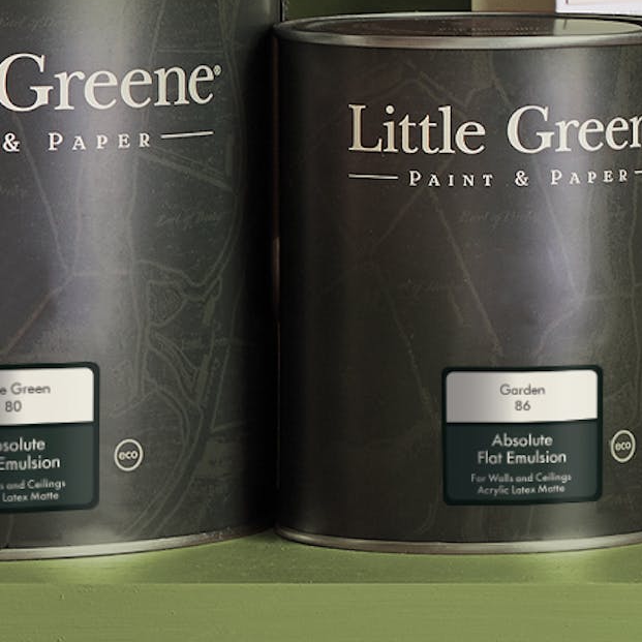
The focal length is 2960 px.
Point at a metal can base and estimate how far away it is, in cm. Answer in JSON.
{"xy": [486, 545], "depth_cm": 75.4}
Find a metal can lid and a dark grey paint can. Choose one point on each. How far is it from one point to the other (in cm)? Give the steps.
Metal can lid: pixel (482, 30), depth ≈ 77.4 cm
Dark grey paint can: pixel (483, 282), depth ≈ 75.1 cm
Offset in the image plane ≈ 6.4 cm
Depth offset = 77.4 − 75.1 = 2.3 cm
Total distance = √(offset in the image plane² + depth offset²) = √(6.4² + 2.3²) = 6.8 cm
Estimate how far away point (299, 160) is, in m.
0.769
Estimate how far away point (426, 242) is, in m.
0.752
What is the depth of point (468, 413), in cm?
75.1
